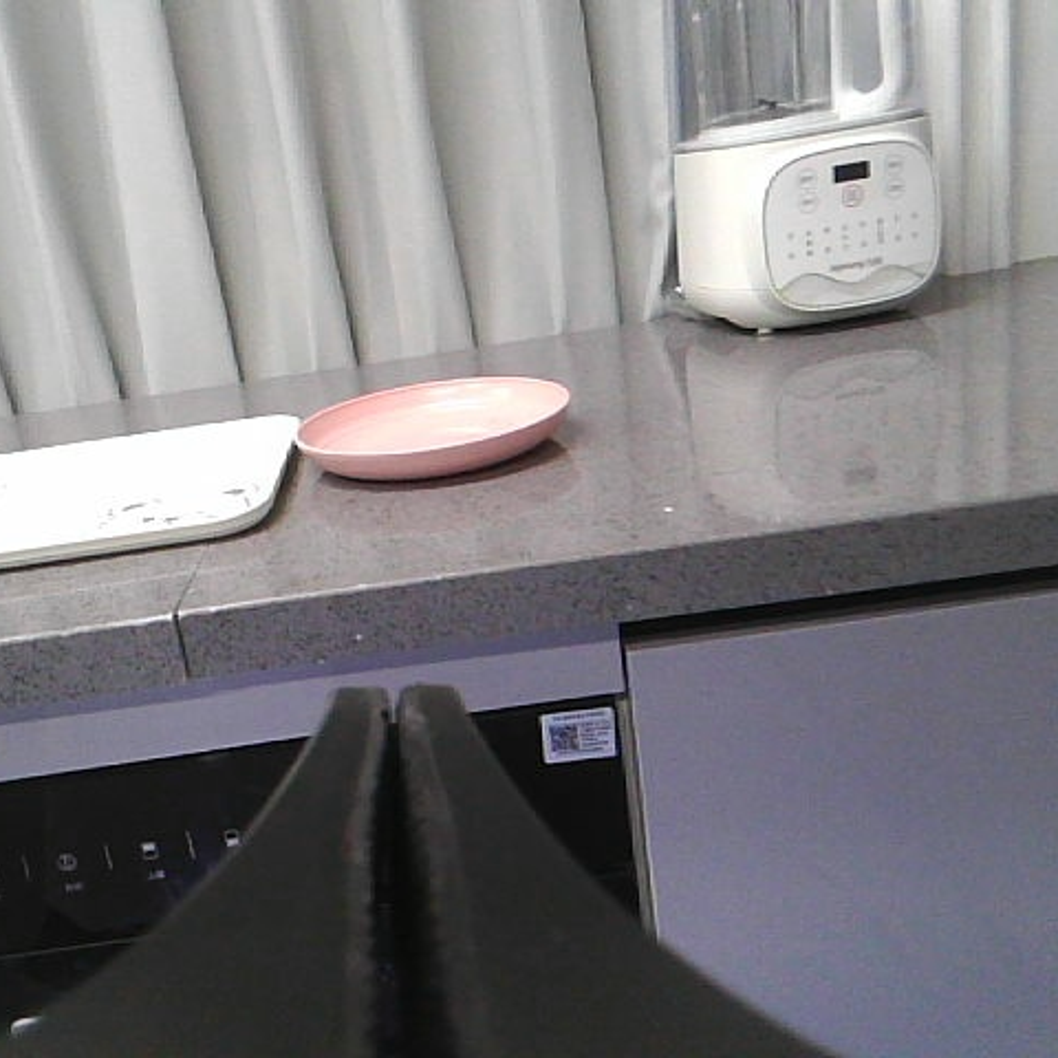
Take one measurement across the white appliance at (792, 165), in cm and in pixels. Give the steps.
True size ≈ 21.6 cm
Edges: (675, 165), (931, 165)
Size in pixels = 931 − 675 = 256 px
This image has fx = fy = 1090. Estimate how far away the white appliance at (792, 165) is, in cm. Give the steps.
Distance from the camera = focal length × true size ÷ size in pixels = 1090 × 21.6 ÷ 256 = 92.0 cm
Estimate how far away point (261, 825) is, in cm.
8.8
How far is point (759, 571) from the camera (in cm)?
56.0
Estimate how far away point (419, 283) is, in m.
1.163
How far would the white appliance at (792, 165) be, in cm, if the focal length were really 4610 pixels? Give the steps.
Distance from the camera = focal length × true size ÷ size in pixels = 4610 × 21.6 ÷ 256 = 389.0 cm
